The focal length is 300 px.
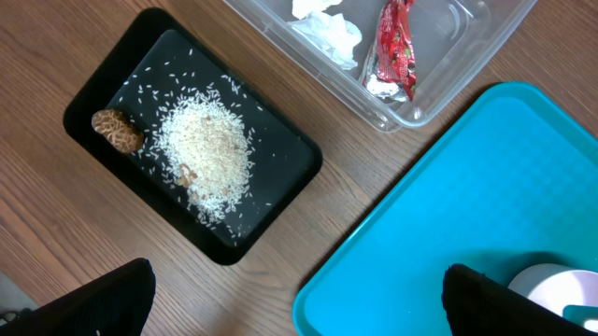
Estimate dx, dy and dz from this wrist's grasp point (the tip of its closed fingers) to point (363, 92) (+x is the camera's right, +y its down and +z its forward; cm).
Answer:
(7.4, -12.2, 25.5)

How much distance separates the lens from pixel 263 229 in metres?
0.387

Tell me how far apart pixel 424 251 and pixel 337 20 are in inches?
11.74

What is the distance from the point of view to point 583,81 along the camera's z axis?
360 mm

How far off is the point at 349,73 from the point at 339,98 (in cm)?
3.2

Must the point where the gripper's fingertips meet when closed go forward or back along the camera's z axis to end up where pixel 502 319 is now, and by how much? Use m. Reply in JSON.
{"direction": "back", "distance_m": 0.026}

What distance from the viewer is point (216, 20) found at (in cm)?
37.3

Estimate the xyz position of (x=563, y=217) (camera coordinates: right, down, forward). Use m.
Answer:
(0.327, 0.060, 0.373)

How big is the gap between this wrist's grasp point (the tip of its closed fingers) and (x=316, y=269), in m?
0.314

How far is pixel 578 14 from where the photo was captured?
35.3 centimetres

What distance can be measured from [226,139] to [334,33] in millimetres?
180

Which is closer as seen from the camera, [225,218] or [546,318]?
[546,318]

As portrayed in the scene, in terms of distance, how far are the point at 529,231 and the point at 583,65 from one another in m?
0.208

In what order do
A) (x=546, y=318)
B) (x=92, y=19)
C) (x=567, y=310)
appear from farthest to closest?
(x=92, y=19), (x=567, y=310), (x=546, y=318)

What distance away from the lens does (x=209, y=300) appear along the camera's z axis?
1.327ft

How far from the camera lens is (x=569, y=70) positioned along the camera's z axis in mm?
359

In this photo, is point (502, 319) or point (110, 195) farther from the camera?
point (110, 195)

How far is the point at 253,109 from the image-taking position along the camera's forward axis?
0.378m

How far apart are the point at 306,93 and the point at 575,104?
325 mm

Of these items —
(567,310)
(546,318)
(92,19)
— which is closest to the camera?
(546,318)

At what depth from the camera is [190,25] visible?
0.375m

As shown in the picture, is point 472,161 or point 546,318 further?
point 472,161

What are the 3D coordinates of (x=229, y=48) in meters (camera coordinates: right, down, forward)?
(-0.088, -0.151, 0.375)

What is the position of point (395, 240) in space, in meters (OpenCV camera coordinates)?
(0.121, 0.090, 0.385)

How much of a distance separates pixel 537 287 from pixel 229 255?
0.367 m

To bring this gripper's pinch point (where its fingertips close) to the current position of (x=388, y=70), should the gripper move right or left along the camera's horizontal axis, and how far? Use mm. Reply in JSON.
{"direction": "right", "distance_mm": 97}

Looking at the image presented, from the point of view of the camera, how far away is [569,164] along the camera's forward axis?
367 mm
